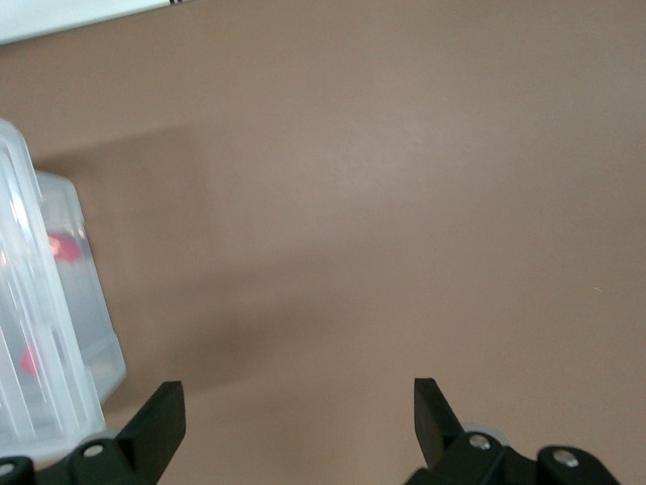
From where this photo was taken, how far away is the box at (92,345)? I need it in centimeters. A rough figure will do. 58
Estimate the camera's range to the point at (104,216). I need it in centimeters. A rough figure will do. 62
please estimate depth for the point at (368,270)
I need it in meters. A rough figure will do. 0.63
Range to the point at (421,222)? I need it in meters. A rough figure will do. 0.62
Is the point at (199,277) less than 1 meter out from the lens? yes
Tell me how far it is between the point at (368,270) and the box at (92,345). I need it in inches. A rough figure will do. 17
